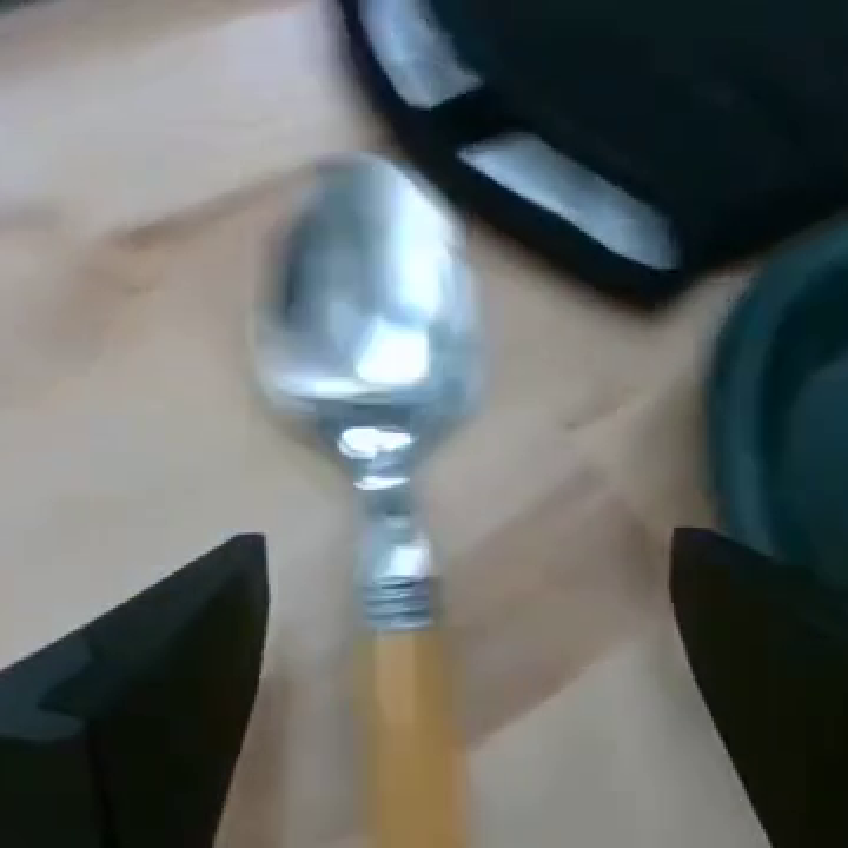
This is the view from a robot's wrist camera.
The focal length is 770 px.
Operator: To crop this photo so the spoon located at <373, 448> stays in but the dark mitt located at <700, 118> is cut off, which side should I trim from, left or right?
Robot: right
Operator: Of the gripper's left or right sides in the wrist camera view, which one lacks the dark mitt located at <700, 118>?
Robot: left
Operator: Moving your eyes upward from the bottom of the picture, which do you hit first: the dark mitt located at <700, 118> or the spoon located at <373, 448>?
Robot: the spoon
